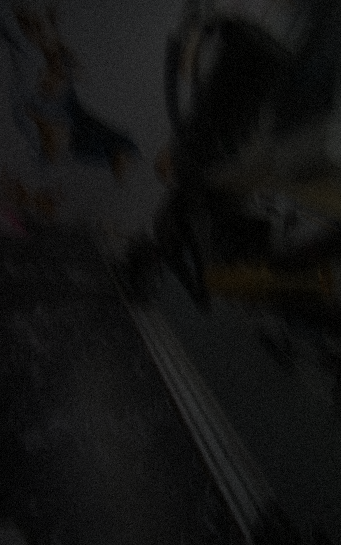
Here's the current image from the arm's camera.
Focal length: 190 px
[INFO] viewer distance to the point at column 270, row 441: 14.8 inches
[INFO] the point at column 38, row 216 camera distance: 24.6 inches
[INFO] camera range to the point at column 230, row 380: 17.8 inches
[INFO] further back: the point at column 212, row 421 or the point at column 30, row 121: the point at column 30, row 121
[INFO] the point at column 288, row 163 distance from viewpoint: 4.0 inches
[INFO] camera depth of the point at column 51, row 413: 9.6 inches
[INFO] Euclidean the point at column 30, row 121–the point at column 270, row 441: 34.8 inches
